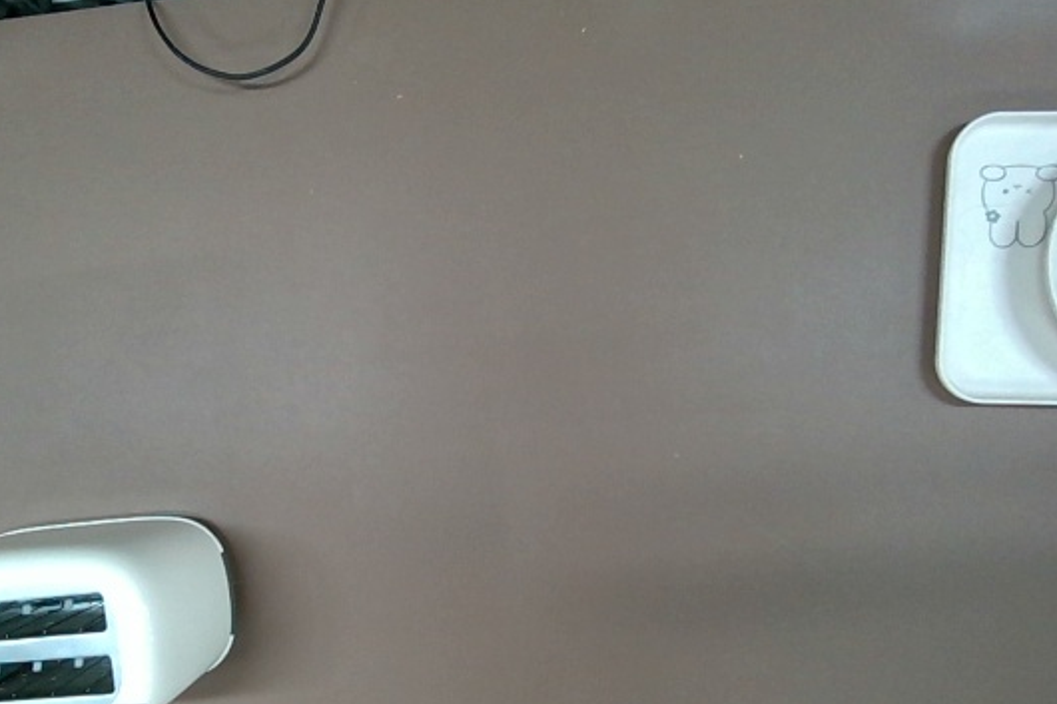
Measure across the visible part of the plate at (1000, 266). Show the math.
Actual span ≈ 22.0 cm
Edges: (997, 114), (997, 403)
Span in pixels = 403 - 114 = 289 px
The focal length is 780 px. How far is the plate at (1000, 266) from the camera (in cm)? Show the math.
Distance from the camera = focal length × actual span / span in pixels = 780 × 22.0 / 289 = 59.4 cm
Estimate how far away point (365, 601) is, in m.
0.64
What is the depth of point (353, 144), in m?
0.63
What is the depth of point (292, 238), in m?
0.63
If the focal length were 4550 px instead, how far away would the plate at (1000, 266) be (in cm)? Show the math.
Distance from the camera = focal length × actual span / span in pixels = 4550 × 22.0 / 289 = 346.4 cm
